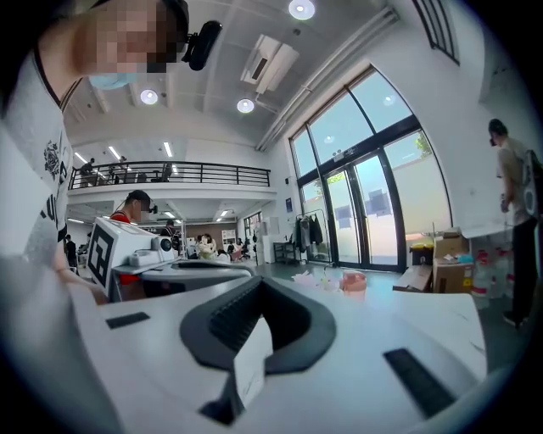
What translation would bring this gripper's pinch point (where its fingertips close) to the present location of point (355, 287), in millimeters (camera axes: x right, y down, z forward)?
(297, 175, 221)

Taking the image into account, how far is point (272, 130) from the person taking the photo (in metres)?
4.079

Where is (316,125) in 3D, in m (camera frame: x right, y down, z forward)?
(1.529, -2.710, 3.171)

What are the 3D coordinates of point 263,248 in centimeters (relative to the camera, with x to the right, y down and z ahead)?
(-3.6, 124.8, 484.4)

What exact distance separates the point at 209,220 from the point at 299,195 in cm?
472.1

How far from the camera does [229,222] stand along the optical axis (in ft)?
21.856

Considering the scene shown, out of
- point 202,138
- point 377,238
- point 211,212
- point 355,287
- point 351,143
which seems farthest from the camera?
point 211,212

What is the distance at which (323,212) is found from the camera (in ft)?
10.407

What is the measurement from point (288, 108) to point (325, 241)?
12.953 ft

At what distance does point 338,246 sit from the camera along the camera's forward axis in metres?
2.846

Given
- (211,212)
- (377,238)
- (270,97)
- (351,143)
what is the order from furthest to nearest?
(211,212) → (270,97) → (351,143) → (377,238)

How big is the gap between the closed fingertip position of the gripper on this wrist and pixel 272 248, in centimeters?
446.2

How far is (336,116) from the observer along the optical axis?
2544mm

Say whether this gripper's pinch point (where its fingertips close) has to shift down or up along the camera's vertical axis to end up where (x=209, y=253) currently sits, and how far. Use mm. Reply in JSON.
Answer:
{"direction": "down", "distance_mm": 281}

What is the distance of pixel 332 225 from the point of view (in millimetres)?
2968

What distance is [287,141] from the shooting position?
414.5 centimetres

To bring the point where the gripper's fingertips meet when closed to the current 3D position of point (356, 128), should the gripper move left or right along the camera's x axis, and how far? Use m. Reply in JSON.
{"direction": "right", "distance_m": 2.074}

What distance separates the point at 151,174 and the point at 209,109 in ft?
10.009

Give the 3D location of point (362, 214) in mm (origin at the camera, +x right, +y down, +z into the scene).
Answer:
(2068, -33, 2310)

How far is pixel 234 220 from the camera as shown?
677.9cm

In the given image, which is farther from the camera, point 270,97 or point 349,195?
point 270,97

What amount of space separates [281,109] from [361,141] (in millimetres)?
2928

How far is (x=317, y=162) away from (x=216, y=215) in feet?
15.871

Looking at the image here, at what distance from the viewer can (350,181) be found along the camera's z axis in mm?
2510

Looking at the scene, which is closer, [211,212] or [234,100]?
[234,100]

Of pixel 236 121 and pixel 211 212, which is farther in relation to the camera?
pixel 211 212

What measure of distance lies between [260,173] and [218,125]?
97.37 inches
